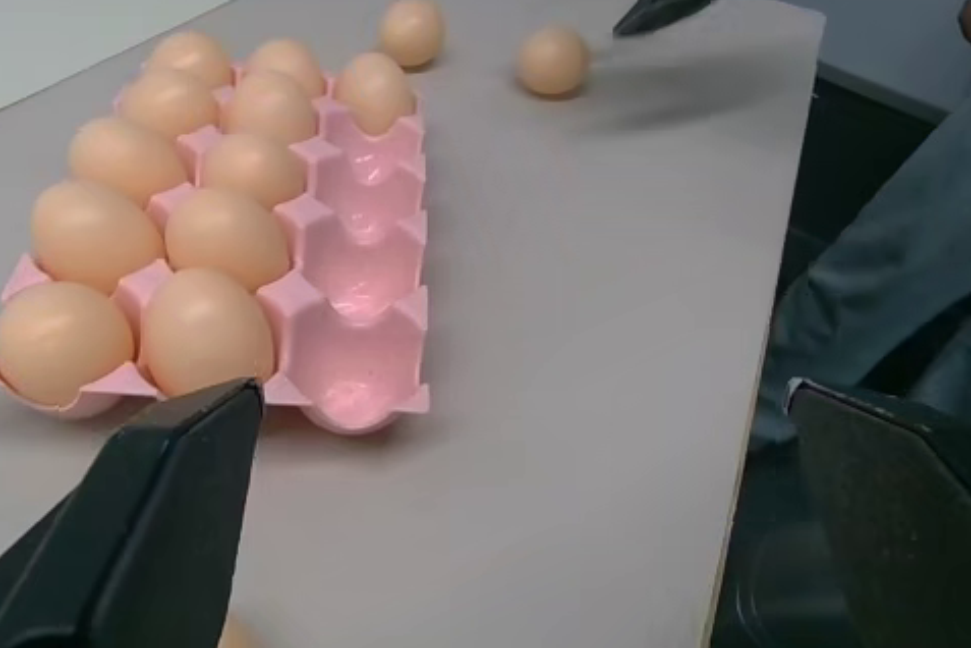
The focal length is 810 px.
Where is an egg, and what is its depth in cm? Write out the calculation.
Position in the image: (64, 337)
Edges: (2, 378), (108, 301)
Apparent size = sqrt((108 - 2)^2 + (378 - 301)^2) = 131 px
Actual size: about 3.5 cm
Distance = focal length * actual size / apparent size = 810 * 3.5 / 131 = 21.6 cm
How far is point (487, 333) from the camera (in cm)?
30.1
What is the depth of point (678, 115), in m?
0.456
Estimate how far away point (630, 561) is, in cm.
23.2
